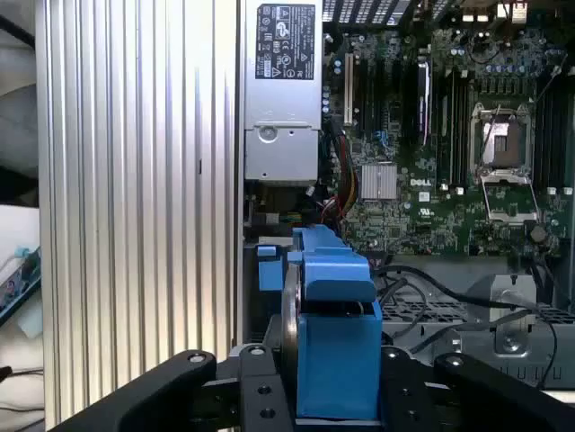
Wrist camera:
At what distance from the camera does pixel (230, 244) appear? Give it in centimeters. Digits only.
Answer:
47.8
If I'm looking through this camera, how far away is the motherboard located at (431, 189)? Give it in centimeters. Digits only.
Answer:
45.5
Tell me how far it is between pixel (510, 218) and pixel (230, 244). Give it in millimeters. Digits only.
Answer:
366
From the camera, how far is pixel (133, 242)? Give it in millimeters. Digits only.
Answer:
475
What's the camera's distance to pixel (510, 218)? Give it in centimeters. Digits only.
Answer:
45.4
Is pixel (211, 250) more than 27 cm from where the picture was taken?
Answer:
yes
